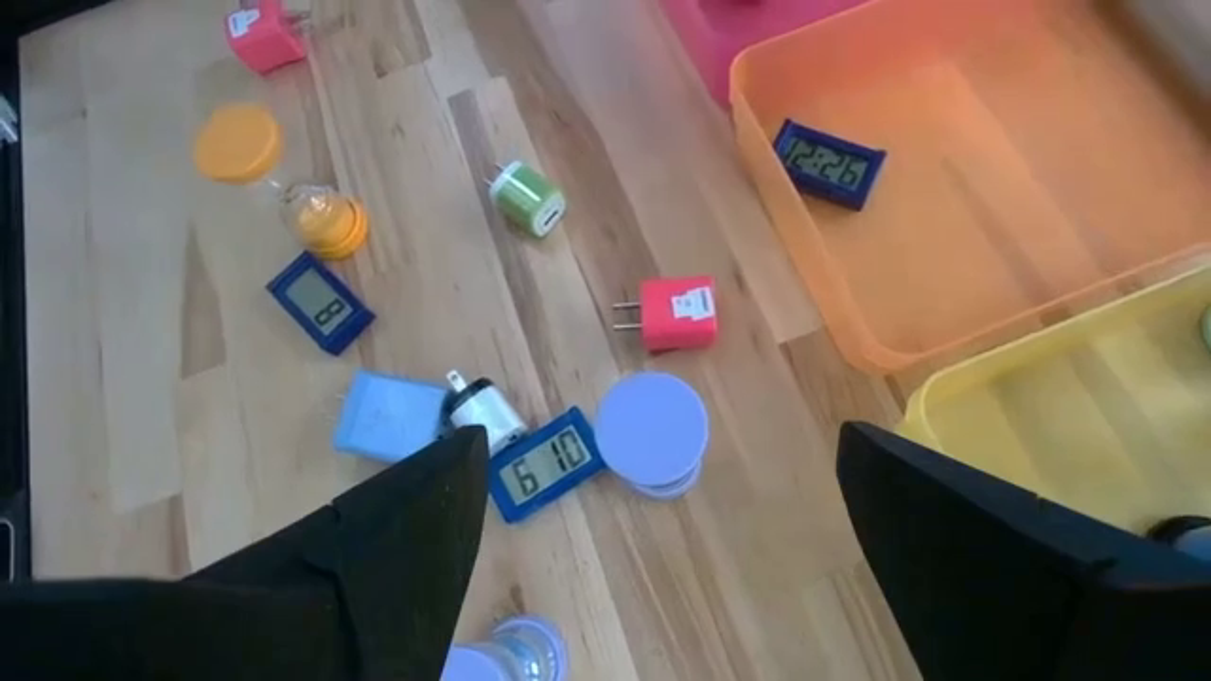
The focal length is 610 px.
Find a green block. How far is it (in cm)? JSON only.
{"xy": [526, 199], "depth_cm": 35.6}
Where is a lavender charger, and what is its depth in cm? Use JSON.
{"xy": [394, 417], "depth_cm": 32.6}
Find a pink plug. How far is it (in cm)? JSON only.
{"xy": [676, 314], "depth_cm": 31.9}
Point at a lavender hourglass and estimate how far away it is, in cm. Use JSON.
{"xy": [651, 426], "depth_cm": 23.6}
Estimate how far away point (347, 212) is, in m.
0.381
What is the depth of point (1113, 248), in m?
0.333
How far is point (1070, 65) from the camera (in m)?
0.370
